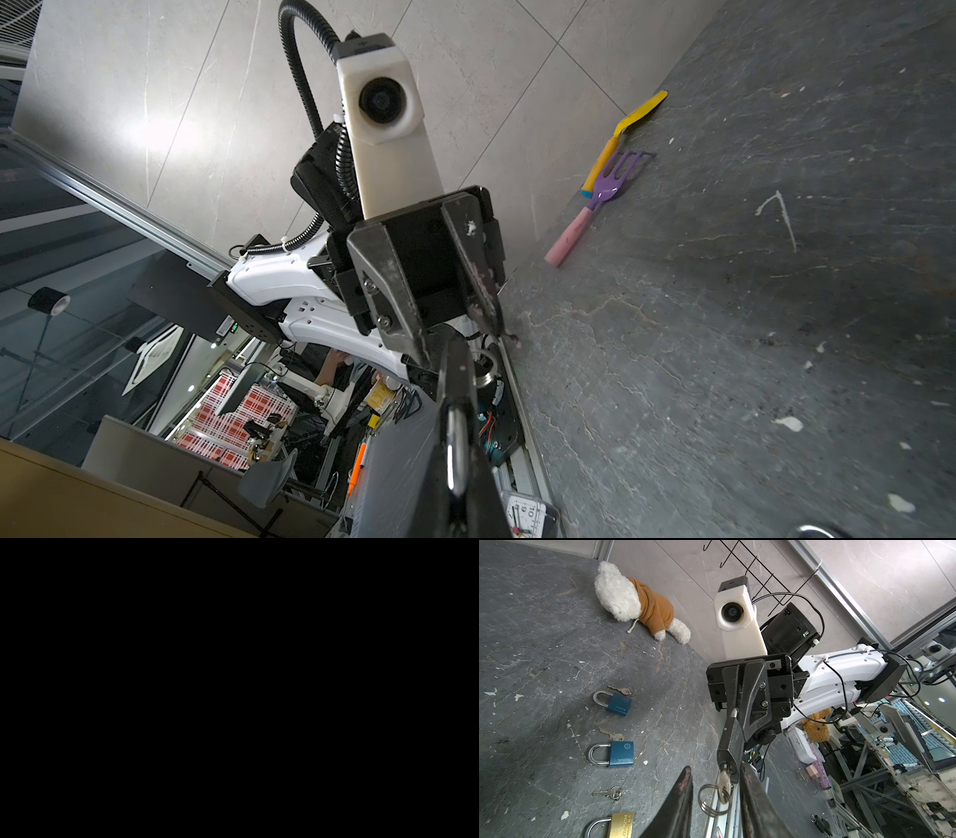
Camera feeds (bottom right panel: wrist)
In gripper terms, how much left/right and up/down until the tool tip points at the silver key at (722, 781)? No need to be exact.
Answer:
4 millimeters right and 11 millimeters down.
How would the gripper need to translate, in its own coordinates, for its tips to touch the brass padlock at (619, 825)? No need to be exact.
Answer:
127 millimeters left, 169 millimeters down and 57 millimeters forward.
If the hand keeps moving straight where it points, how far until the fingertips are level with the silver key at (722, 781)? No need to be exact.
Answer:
Roughly 6 millimeters.
